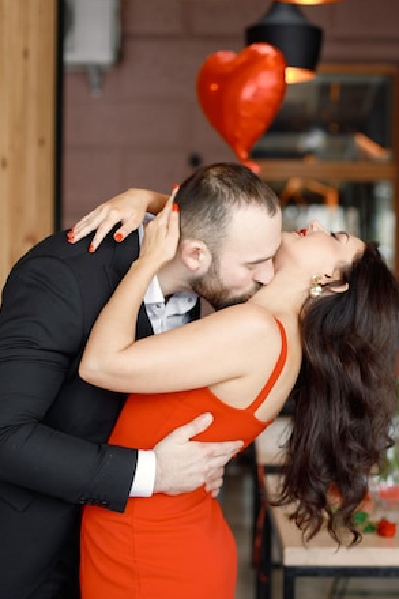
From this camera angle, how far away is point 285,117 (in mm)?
8715

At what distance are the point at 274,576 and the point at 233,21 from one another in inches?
192

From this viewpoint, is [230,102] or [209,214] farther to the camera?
[230,102]

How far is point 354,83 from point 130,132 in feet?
6.40

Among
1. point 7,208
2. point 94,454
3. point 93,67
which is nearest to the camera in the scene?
point 94,454

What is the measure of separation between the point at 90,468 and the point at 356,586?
3.61m

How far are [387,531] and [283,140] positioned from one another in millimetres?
6209

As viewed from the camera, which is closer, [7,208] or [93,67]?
[7,208]

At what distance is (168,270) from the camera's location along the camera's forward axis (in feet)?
6.60

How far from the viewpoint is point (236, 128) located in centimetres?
426

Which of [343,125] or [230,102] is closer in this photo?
[230,102]

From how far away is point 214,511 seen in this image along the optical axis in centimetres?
211

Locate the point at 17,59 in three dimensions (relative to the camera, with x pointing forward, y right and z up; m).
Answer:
(3.91, -0.69, 0.91)

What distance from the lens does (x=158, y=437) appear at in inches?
78.3

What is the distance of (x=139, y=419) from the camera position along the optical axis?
2007mm

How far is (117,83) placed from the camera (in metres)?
8.59

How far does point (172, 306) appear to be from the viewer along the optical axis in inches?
84.3

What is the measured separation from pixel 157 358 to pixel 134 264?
19 centimetres

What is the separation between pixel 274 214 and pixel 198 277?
19 centimetres

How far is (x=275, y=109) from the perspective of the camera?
422cm

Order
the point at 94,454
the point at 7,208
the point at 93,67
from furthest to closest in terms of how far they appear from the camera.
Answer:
1. the point at 93,67
2. the point at 7,208
3. the point at 94,454

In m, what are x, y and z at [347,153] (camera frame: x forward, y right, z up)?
(8.75, 1.27, 1.25)

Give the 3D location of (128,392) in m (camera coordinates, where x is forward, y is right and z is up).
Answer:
(1.94, -0.14, -0.18)
